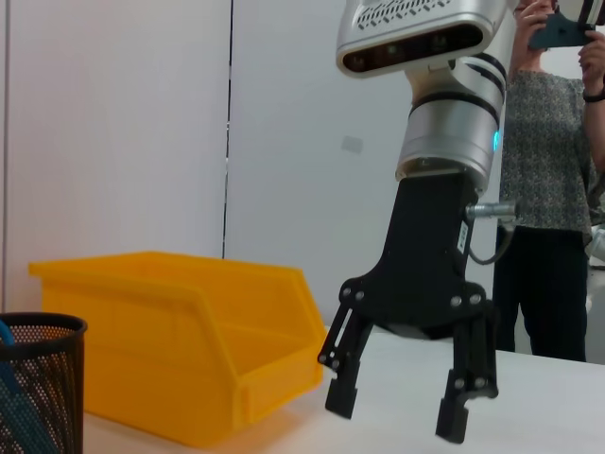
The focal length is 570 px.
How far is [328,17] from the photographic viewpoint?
83.5 centimetres

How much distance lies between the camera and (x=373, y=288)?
0.343 m

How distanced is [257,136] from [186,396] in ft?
1.739

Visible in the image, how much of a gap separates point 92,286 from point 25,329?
0.264ft

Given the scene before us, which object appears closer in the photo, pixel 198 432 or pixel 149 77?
pixel 198 432

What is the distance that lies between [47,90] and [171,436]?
1.168 ft

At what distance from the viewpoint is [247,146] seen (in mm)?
881

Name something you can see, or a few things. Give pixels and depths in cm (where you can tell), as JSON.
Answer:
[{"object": "person", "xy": [553, 189]}, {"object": "bin", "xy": [189, 331], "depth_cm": 40.5}, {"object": "pen holder", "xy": [38, 378], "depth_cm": 31.4}]

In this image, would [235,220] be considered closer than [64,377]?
No

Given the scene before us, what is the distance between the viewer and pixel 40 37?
559 mm

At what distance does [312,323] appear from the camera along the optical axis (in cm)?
49.8

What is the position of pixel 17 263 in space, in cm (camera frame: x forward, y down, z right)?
(54.7, 3.2, -26.2)

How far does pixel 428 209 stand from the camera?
0.347 metres

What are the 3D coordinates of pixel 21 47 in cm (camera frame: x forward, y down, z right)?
(54.0, -16.9, -25.5)

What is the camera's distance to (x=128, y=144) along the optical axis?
68.1 centimetres

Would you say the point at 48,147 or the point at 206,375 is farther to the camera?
the point at 48,147

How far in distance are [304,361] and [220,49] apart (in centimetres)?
55.7

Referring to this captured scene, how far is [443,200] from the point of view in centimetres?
34.5
